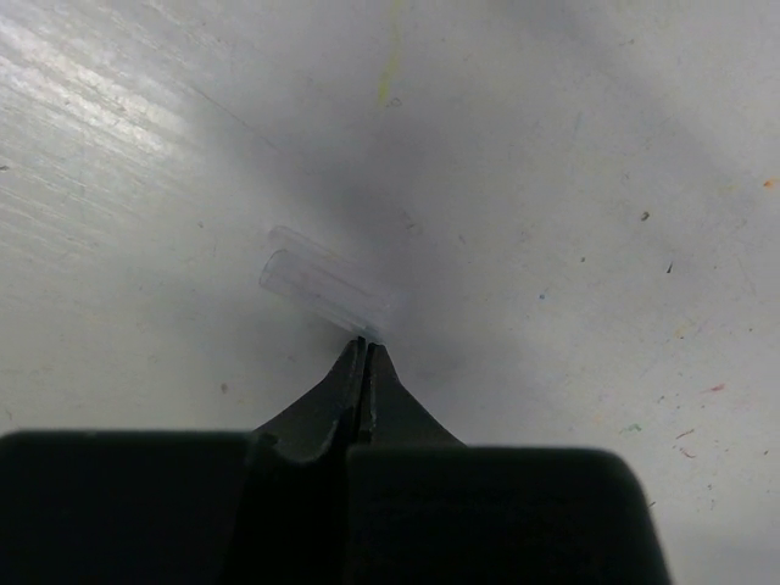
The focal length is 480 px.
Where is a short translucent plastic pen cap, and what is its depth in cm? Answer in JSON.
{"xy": [305, 273], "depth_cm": 13.5}
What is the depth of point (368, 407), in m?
0.094
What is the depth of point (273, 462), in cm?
4.0
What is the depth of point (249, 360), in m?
0.146
